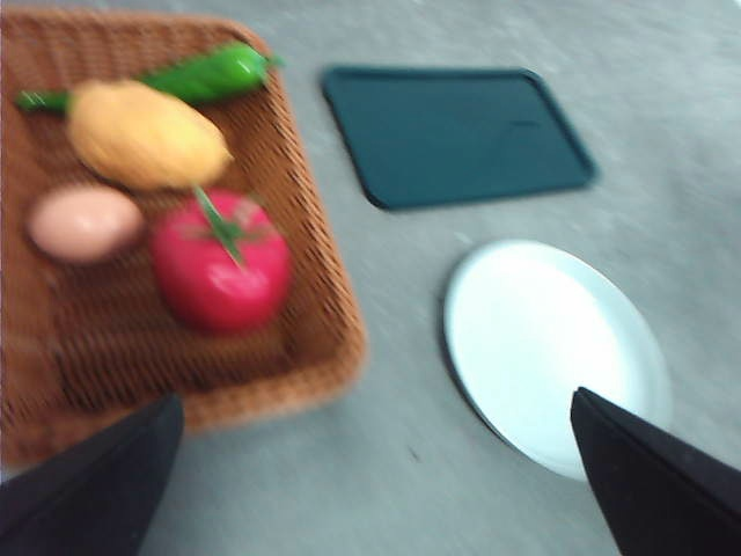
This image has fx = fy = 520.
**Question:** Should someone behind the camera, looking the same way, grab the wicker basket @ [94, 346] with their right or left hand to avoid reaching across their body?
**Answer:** Left.

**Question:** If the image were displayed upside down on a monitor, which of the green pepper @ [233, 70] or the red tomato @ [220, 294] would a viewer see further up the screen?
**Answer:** The red tomato.

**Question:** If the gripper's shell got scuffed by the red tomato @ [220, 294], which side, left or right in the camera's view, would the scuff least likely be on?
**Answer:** Right.

